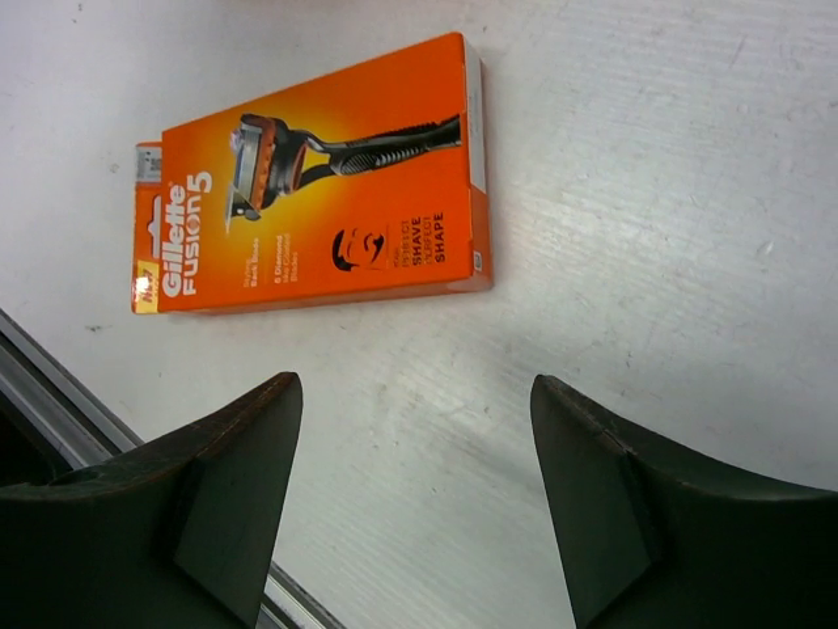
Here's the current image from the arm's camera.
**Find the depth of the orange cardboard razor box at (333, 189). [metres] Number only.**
0.223

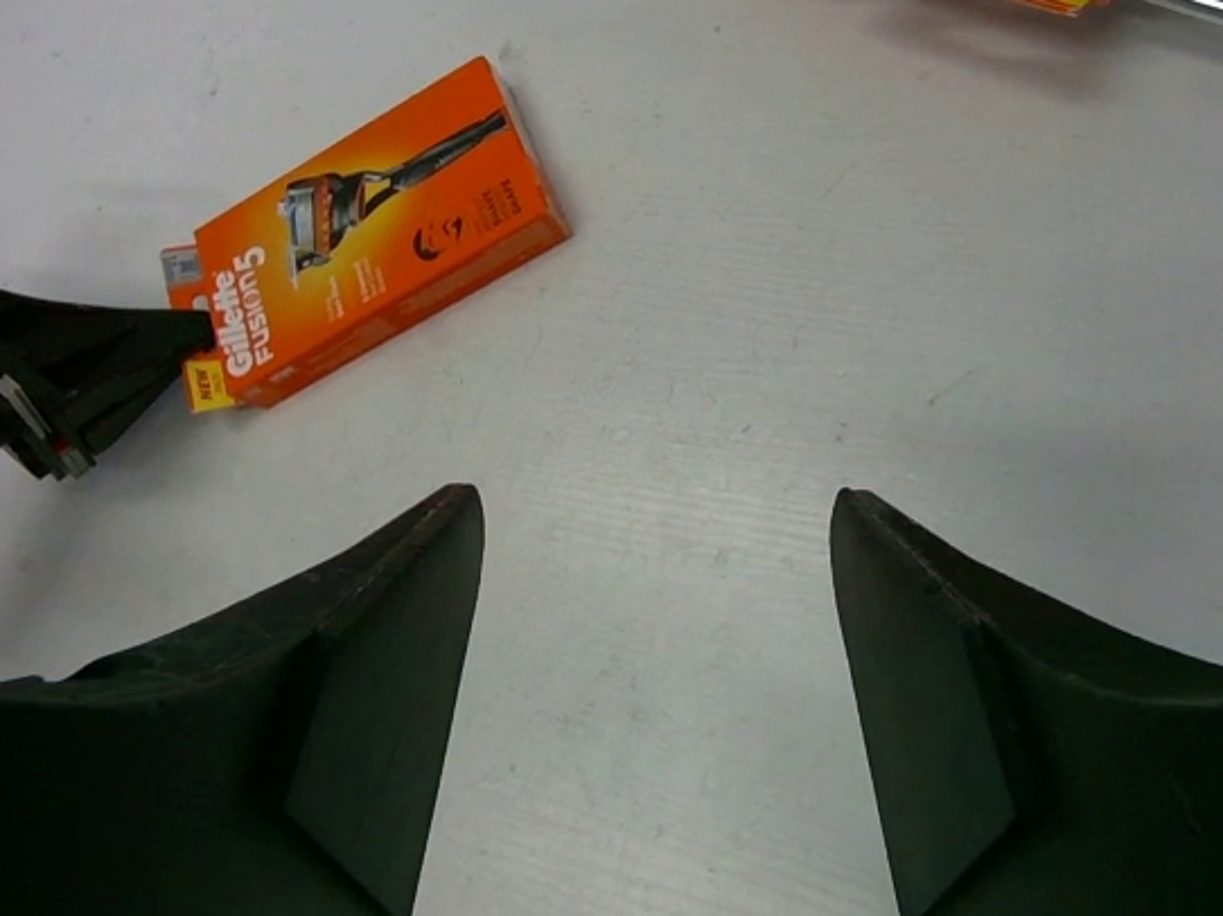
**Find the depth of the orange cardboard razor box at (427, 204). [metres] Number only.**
0.402

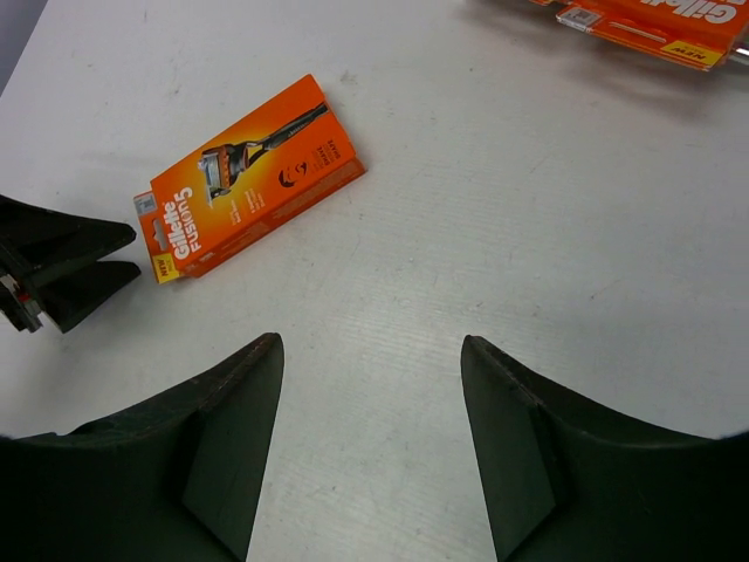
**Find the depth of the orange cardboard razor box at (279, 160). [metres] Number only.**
0.370

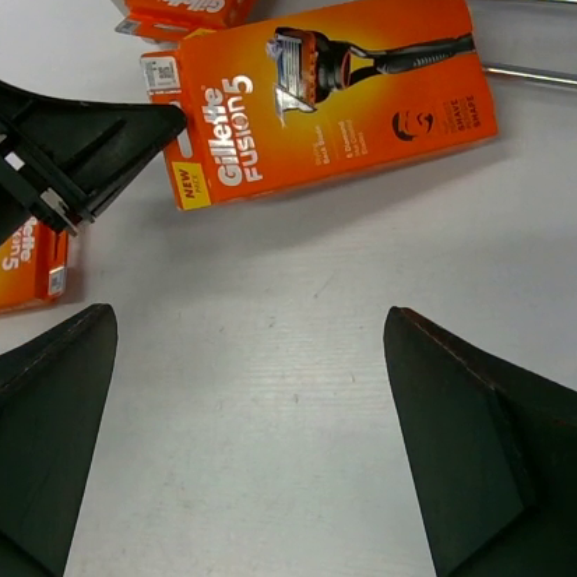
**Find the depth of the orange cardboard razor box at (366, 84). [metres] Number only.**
0.327

